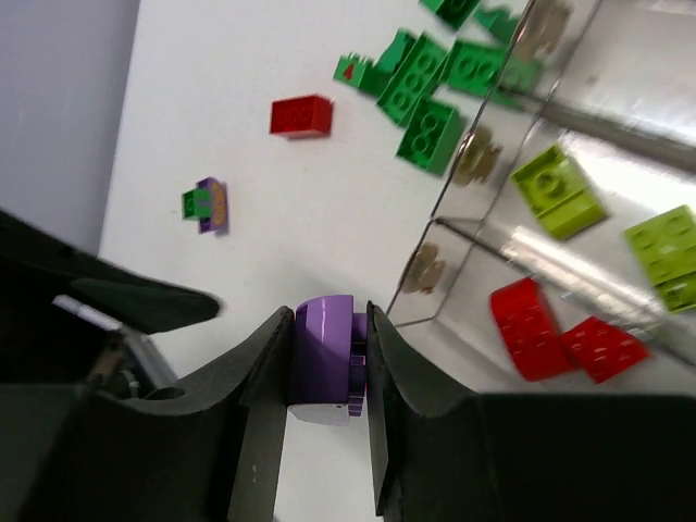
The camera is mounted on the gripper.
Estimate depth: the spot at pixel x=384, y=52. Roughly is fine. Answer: 0.33 m.
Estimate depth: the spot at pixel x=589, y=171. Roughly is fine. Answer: 0.25 m.
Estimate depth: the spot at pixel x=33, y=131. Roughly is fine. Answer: 0.69 m.
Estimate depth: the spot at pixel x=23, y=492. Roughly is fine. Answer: 0.03 m.
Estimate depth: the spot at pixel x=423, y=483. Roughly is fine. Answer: 0.05 m.
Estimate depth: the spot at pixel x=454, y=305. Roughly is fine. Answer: 0.31 m.
